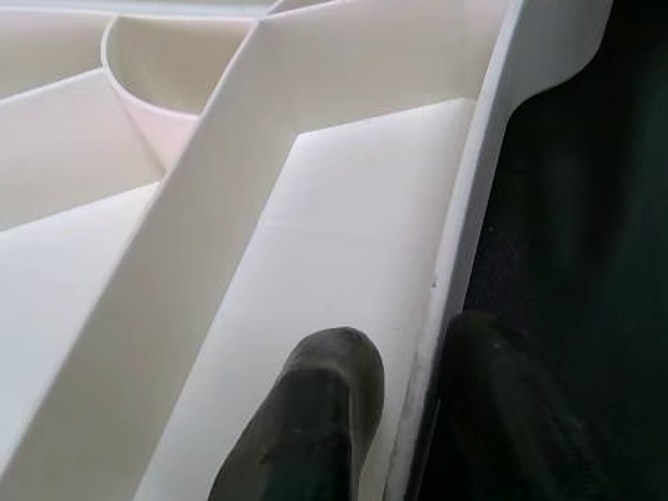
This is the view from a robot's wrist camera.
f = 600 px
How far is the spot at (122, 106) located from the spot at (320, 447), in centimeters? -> Somewhere around 13.7 cm.
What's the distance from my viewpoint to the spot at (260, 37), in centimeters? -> About 16.4 cm.
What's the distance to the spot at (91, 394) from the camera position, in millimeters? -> Maybe 116 mm.
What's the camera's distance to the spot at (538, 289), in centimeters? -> Estimated at 13.4 cm.
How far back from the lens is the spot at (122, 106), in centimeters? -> Estimated at 17.1 cm.
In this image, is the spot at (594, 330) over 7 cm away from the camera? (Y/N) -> Y
